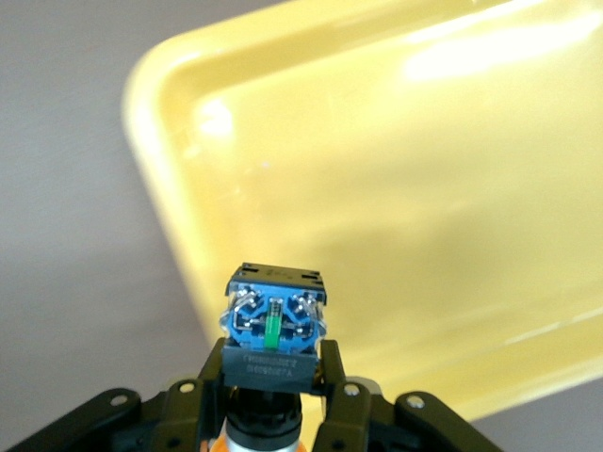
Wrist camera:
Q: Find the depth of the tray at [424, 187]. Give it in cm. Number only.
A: 23.2
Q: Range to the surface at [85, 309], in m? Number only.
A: 0.229
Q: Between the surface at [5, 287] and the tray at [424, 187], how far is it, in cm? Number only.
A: 26.8
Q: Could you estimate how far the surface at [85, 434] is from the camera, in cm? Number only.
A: 9.5
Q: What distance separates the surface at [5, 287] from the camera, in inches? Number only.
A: 8.7
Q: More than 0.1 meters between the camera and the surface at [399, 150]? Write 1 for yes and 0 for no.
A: 1
